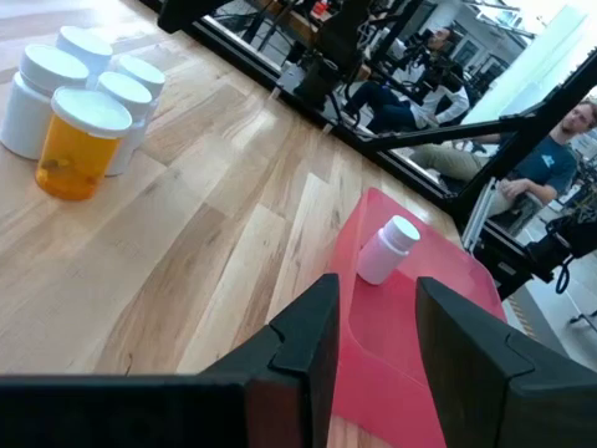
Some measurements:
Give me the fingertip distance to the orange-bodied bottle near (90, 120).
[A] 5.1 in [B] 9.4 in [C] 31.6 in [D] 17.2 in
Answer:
[B] 9.4 in
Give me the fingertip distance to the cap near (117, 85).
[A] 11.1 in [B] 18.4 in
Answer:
[A] 11.1 in
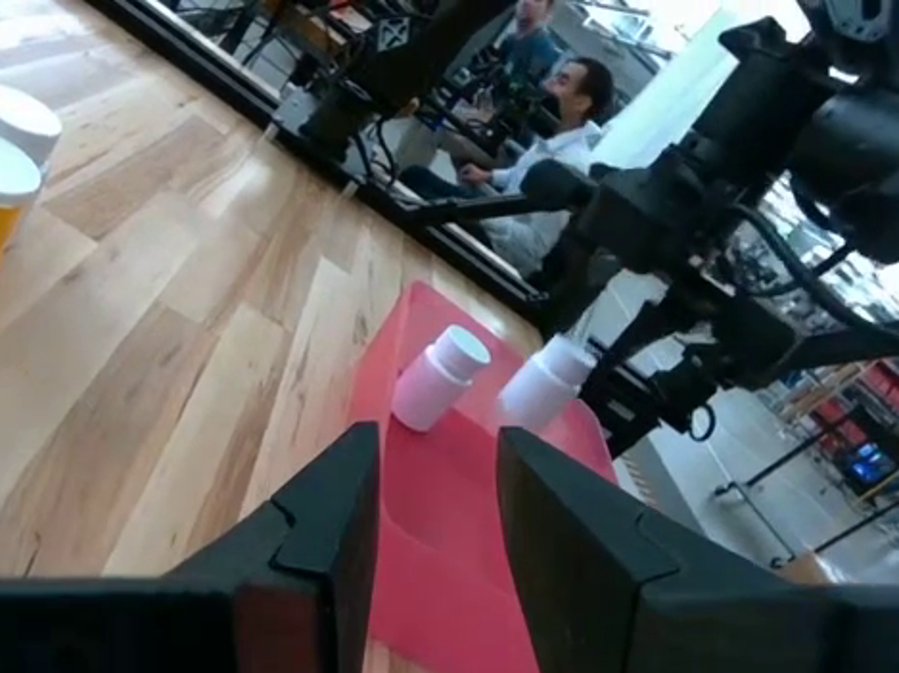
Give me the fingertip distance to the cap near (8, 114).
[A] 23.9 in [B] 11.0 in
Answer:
[B] 11.0 in
